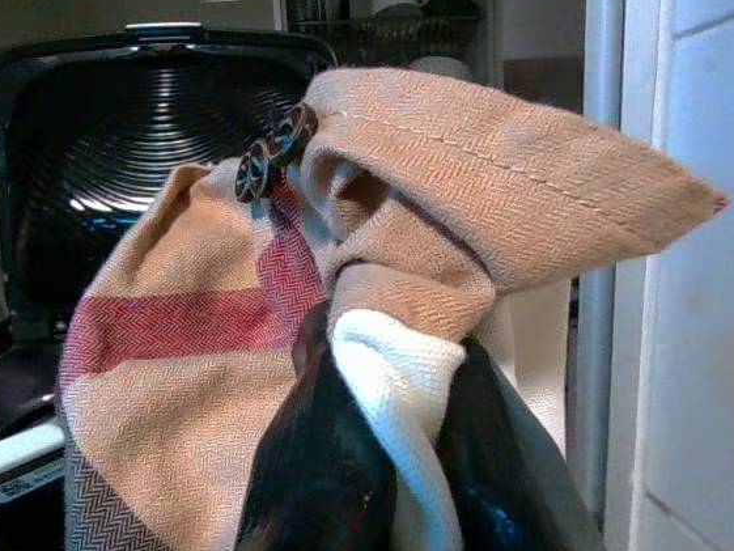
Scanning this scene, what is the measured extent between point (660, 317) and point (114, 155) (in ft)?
1.917

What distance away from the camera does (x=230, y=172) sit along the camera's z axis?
13.3cm

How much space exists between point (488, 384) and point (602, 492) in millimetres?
370

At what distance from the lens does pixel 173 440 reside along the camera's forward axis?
95 millimetres

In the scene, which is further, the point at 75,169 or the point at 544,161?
the point at 75,169

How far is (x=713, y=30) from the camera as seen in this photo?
0.272 m

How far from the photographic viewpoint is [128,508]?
0.088 metres

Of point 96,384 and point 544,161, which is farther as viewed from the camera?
point 96,384

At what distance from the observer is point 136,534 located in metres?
0.087

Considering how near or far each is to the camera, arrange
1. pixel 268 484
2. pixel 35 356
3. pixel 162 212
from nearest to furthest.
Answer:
pixel 268 484, pixel 162 212, pixel 35 356

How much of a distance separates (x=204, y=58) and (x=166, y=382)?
0.631 m

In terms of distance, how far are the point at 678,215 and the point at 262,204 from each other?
0.284 ft

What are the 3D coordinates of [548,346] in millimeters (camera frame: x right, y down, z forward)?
(36, 14, 108)

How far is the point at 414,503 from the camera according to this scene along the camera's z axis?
0.058 meters

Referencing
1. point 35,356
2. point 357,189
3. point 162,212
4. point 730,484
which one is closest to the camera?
point 357,189

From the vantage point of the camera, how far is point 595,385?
374 mm

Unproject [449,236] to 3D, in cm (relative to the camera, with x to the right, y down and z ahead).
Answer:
(1.1, -0.5, 7.2)

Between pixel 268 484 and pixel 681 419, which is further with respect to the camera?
pixel 681 419

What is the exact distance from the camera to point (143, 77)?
626 millimetres

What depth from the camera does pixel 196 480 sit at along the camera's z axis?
0.090m

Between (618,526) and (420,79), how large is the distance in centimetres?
37.6

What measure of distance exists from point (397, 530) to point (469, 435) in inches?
0.52

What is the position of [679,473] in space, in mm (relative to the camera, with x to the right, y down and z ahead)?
(179, 113, 311)
